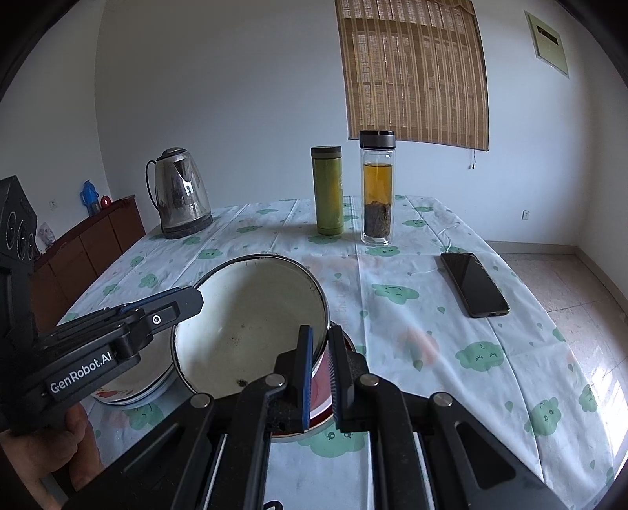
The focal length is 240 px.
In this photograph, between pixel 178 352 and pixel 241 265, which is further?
pixel 241 265

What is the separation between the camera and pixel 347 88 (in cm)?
136.6

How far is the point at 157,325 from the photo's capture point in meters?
0.107

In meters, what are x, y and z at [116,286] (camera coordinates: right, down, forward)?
(-0.450, 0.037, 0.402)

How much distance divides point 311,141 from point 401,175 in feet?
2.372

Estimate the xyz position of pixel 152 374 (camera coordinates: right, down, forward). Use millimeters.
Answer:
(-172, 109, 192)

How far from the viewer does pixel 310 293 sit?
0.149 m

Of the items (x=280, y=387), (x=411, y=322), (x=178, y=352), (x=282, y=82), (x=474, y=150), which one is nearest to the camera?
(x=280, y=387)

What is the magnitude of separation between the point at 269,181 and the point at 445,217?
1.489 meters

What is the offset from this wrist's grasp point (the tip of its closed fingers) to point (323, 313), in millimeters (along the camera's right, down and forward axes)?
(3, -12, 8)

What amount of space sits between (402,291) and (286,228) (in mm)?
319

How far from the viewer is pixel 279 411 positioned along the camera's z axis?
0.068m

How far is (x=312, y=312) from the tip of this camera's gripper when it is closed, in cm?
2.0

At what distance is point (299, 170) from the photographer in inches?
66.38

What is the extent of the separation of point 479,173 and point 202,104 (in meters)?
2.286

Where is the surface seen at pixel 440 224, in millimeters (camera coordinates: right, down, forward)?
(300, -109, 521)

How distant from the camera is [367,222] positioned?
45.0cm

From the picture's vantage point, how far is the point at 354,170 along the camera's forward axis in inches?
65.59

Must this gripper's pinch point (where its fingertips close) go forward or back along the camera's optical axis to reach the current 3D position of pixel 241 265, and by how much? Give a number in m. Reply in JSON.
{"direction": "forward", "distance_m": 0.036}

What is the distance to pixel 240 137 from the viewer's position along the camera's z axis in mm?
1565

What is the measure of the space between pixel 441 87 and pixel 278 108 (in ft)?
4.052

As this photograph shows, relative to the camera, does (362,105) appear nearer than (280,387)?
No

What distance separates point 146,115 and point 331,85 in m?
1.634

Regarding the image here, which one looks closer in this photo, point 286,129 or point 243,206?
point 243,206

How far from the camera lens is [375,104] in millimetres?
1408

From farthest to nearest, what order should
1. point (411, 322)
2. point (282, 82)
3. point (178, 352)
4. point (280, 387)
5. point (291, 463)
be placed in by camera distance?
point (282, 82)
point (411, 322)
point (291, 463)
point (178, 352)
point (280, 387)

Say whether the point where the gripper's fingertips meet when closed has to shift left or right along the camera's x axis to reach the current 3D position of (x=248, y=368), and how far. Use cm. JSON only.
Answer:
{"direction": "left", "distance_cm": 4.7}
